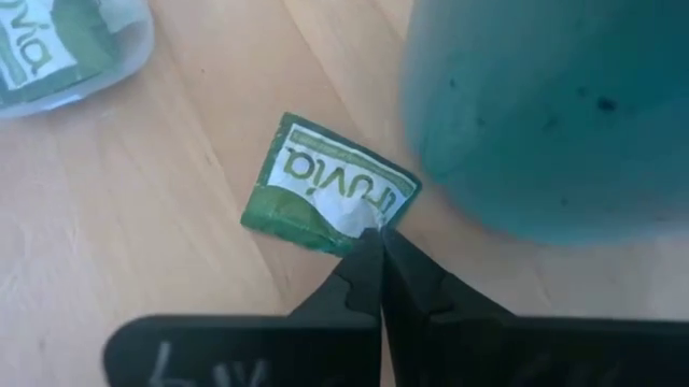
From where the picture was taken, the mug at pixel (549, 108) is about 5.7 cm away.
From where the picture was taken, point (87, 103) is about 12.3 cm away.
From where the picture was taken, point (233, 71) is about 12.7 cm away.
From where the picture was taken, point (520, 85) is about 5.9 cm away.
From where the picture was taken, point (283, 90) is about 12.5 cm away.
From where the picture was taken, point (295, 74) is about 12.7 cm away.
